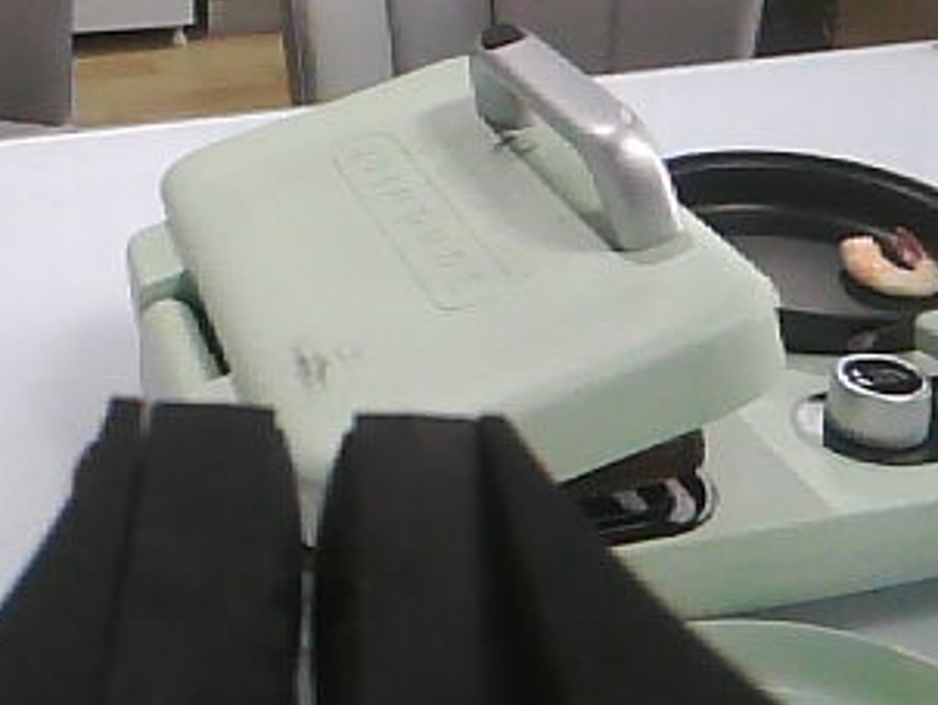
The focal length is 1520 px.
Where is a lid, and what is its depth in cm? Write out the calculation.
Location: (392, 253)
Endpoints: (227, 369), (676, 206)
Apparent size = √((676 - 227)² + (369 - 206)²) = 478 px
Real size ≈ 15.9 cm
Distance from the camera = focal length × real size / apparent size = 1520 × 15.9 / 478 = 50.6 cm
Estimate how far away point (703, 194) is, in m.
0.711
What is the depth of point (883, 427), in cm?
52.0
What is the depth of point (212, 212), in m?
0.602
